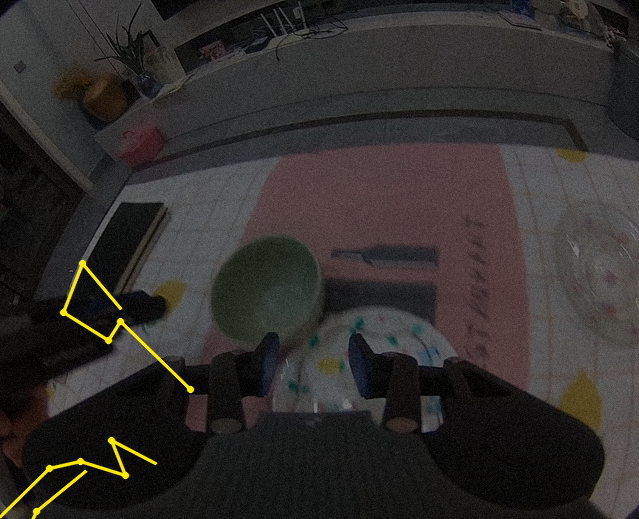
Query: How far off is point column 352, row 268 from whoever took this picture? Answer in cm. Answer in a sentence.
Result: The z-distance from the camera to point column 352, row 268 is 27.1 centimeters.
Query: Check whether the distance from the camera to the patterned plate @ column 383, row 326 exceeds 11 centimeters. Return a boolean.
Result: true
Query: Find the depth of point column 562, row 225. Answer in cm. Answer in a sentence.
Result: Measured from the camera, point column 562, row 225 is 21.6 centimeters away.
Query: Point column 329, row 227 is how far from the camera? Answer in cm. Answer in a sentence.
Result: The camera sees point column 329, row 227 at a depth of 30.3 centimeters.
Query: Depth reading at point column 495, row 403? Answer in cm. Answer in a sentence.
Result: The scene depth at point column 495, row 403 is 5.8 centimeters.
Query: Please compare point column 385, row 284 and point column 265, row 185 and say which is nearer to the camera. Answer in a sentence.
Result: Between point column 385, row 284 and point column 265, row 185, the one that comes first in depth is point column 385, row 284.
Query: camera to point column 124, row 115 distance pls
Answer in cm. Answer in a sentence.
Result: Looking through the camera, point column 124, row 115 is about 147.0 centimeters away.
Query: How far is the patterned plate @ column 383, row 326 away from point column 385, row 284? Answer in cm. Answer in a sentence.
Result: The distance of the patterned plate @ column 383, row 326 from point column 385, row 284 is about 4.2 centimeters.
